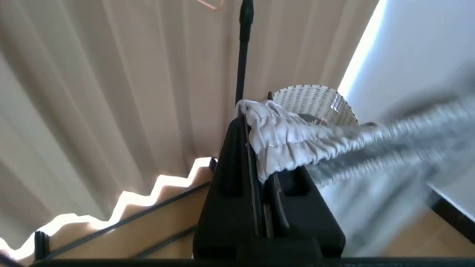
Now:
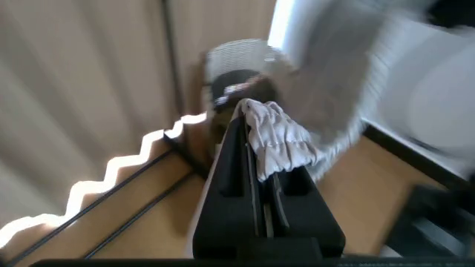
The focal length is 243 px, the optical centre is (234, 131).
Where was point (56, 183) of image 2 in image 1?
[108, 188]
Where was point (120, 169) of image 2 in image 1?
[164, 187]
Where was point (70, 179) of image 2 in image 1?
[120, 186]
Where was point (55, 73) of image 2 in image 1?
[134, 90]
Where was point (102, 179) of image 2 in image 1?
[148, 193]
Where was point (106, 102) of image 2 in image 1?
[169, 123]
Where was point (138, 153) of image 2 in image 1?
[186, 175]
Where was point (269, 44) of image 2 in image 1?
[338, 92]
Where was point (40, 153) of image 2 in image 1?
[103, 158]
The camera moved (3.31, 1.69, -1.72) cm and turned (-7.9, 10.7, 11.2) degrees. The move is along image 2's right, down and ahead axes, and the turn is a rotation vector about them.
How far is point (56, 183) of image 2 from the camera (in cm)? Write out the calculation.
Same point in image 1: (108, 188)
Lens distortion: small
Corrected for the turn = (108, 188) rotated by (7.9, -10.7, -11.2) degrees = (61, 188)
Parallax in x = 61 - 56 = 5 px, too small to triangulate
Depth by eye ≈ 86.9 cm
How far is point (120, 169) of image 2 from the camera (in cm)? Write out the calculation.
Same point in image 1: (164, 187)
Lens distortion: small
Corrected for the turn = (164, 187) rotated by (7.9, -10.7, -11.2) degrees = (124, 173)
Parallax in x = 124 - 120 = 4 px, too small to triangulate
Depth by eye ≈ 106.7 cm
